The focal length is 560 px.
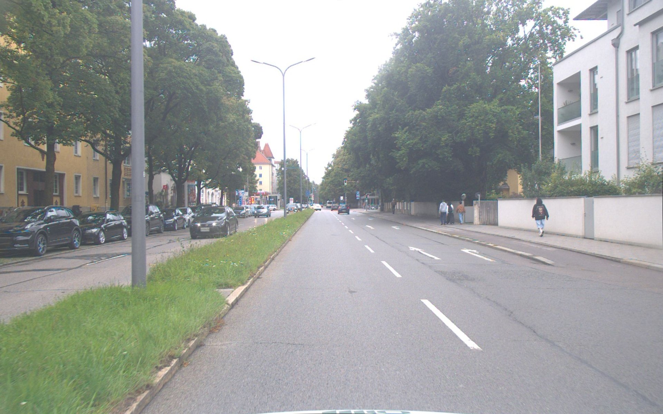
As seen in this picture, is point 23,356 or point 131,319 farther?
point 131,319

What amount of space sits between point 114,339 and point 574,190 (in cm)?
2433

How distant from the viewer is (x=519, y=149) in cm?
4178

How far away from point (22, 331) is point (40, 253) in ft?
50.3

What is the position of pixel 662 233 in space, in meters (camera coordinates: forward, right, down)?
(17.55, 10.24, 0.90)

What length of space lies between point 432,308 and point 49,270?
10822 mm

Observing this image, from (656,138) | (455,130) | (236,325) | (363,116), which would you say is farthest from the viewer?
(363,116)

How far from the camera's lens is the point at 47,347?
431cm

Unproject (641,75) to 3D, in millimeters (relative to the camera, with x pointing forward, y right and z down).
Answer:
(23634, 12893, -5189)

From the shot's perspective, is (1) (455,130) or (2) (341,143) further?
(2) (341,143)

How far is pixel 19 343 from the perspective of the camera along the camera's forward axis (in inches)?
188

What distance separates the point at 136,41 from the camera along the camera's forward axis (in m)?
6.94

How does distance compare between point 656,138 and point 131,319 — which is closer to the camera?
point 131,319

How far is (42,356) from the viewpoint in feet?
13.3

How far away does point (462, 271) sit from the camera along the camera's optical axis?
13.0 meters

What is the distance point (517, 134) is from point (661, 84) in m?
15.8

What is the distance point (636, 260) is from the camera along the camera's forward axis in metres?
15.2

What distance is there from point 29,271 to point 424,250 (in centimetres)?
1179

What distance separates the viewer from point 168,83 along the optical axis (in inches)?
1174

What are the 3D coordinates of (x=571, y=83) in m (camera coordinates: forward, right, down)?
(33.29, 14.02, -6.85)

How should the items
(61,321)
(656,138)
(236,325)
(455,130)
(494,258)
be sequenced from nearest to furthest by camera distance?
(61,321) → (236,325) → (494,258) → (656,138) → (455,130)

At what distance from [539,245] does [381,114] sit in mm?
25635

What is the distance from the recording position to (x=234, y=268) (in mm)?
10388
